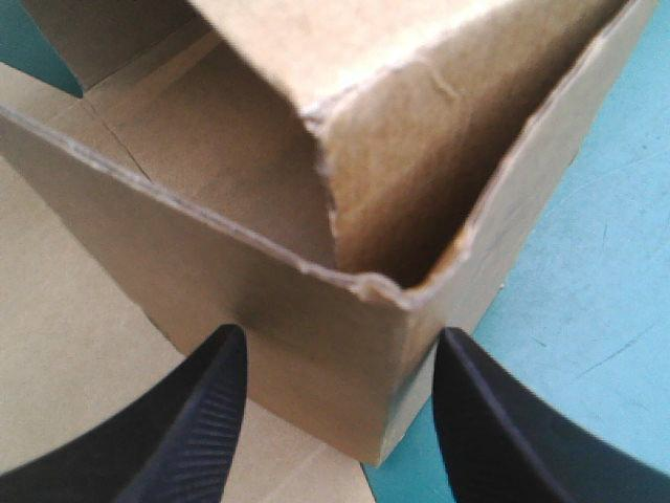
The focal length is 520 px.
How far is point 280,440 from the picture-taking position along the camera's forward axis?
0.241 meters

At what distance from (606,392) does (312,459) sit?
134 mm

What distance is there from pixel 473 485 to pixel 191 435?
51mm

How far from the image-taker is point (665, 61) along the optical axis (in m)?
0.293

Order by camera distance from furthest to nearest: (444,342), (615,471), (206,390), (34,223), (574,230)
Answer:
(34,223) > (574,230) > (444,342) > (206,390) > (615,471)

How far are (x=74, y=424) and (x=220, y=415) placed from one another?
200mm

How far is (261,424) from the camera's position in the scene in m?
0.245

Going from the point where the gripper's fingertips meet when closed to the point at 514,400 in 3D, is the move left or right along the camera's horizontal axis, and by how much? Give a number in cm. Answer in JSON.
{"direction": "right", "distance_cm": 2.9}

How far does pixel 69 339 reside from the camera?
10.84 inches

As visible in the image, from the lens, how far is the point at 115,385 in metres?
0.262

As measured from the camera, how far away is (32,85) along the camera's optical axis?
1.154ft

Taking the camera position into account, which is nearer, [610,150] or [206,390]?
[206,390]

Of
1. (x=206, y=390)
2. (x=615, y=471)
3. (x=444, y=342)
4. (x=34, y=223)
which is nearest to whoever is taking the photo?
(x=615, y=471)

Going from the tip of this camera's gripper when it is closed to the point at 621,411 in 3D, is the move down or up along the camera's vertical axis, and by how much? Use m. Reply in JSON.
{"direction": "down", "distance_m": 0.048}

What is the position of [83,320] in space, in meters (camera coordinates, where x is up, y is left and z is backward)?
(-0.050, 0.134, -0.279)

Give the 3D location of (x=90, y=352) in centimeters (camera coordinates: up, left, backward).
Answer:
(-6.5, 12.6, -27.1)

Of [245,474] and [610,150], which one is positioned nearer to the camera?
[245,474]

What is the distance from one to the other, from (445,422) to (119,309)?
0.713 feet

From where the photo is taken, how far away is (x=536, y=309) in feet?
0.817

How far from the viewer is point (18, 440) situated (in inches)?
10.13

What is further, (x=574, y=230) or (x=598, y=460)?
(x=574, y=230)

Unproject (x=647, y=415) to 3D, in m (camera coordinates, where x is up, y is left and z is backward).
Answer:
(-0.081, -0.135, -0.224)

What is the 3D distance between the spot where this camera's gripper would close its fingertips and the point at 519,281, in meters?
0.161

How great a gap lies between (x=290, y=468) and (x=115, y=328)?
11.7 centimetres

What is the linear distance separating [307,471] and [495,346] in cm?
10.4

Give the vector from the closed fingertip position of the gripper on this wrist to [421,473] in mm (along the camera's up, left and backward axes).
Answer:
(-75, -37, -104)

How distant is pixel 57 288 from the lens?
0.947ft
